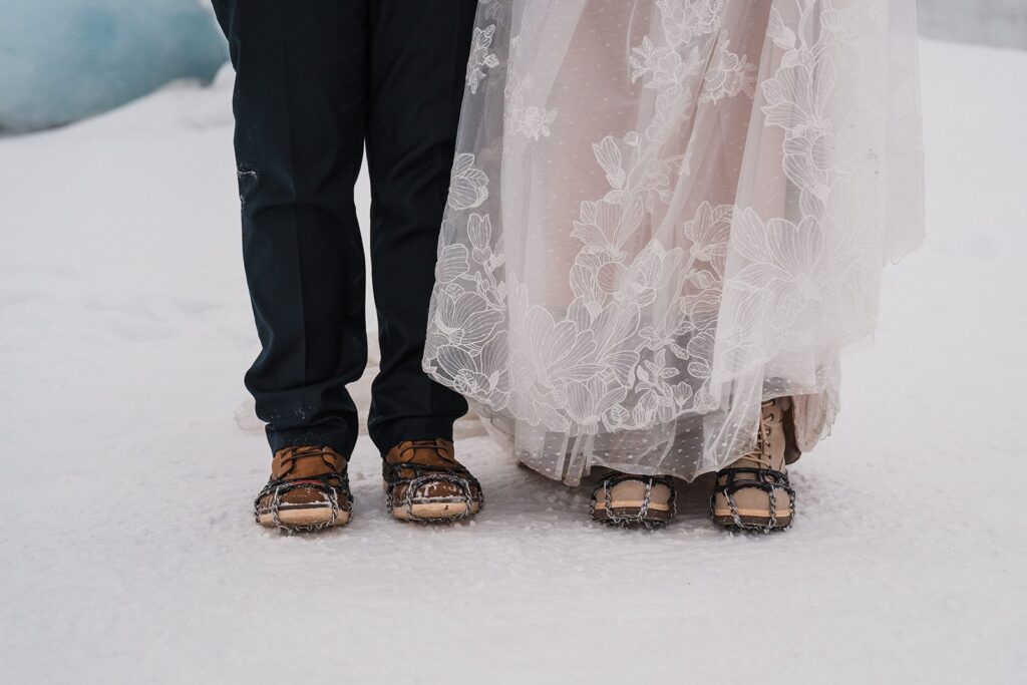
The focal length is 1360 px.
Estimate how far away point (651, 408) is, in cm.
159.4
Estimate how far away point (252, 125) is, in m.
1.650
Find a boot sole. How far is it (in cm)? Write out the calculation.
Pixel: (302, 517)
Edge pixels: (257, 519), (348, 516)
Apparent size = √((348 − 257)² + (519 − 516)²) = 91 px
Real size ≈ 10.8 cm
Depth = focal length × real size / apparent size = 1360 × 10.8 / 91 = 161.4 cm
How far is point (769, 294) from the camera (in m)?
1.535
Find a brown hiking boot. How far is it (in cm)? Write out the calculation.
Pixel: (758, 478)
Edge pixels: (742, 529), (782, 397)
Apparent size = √((782 − 742)² + (529 − 397)²) = 138 px
Real size ≈ 16.3 cm
Depth = focal length × real size / apparent size = 1360 × 16.3 / 138 = 160.6 cm
